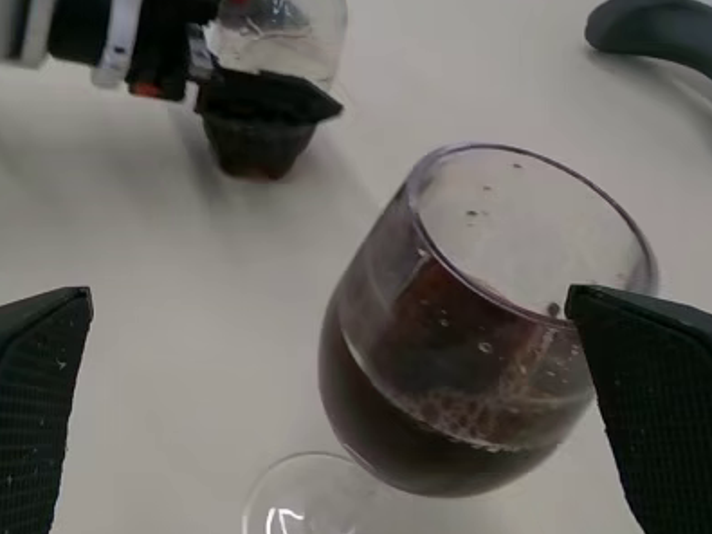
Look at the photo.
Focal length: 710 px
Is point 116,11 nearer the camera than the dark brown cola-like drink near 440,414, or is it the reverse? dark brown cola-like drink near 440,414
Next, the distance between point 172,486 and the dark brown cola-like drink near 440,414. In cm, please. 15
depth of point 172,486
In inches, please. 11
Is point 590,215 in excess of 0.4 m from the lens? No
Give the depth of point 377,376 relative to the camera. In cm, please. 17
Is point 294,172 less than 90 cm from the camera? Yes
